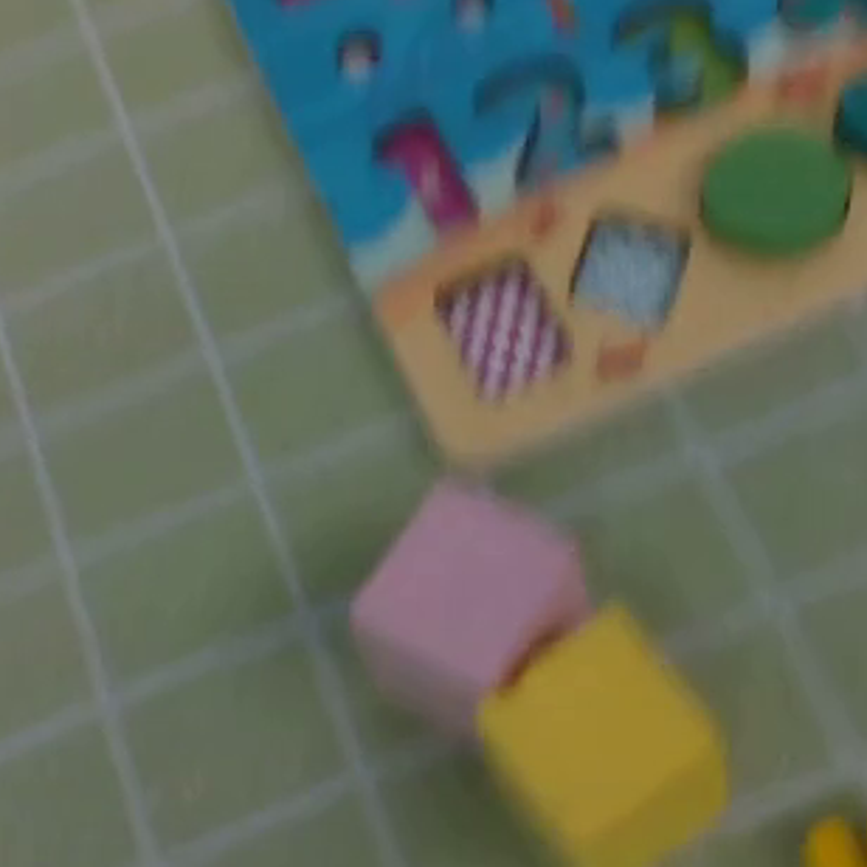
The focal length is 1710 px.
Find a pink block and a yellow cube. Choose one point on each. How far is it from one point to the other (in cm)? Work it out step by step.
Pink block: pixel (479, 581), depth ≈ 36.1 cm
Yellow cube: pixel (600, 741), depth ≈ 33.9 cm
Gap across the image ≈ 4.0 cm
Depth gap = 36.1 − 33.9 = 2.2 cm
Total distance = √(gap across the image² + depth gap²) = √(4.0² + 2.2²) = 4.6 cm
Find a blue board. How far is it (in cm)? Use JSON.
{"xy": [457, 52], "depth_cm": 48.8}
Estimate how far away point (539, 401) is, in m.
0.425
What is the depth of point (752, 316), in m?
0.427
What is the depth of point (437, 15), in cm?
49.8
